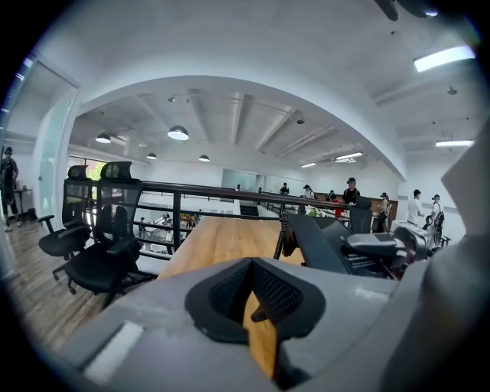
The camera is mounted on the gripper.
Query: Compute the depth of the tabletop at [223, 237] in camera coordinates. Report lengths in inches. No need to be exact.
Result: 22 in
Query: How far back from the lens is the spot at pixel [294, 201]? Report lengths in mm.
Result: 1057 mm
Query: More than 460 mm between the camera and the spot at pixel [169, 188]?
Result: Yes
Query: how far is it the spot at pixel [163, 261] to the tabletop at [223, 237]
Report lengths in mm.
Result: 1057 mm
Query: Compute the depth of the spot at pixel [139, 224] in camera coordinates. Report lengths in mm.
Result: 975 mm
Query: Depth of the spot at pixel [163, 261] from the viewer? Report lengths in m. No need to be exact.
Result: 1.03 m
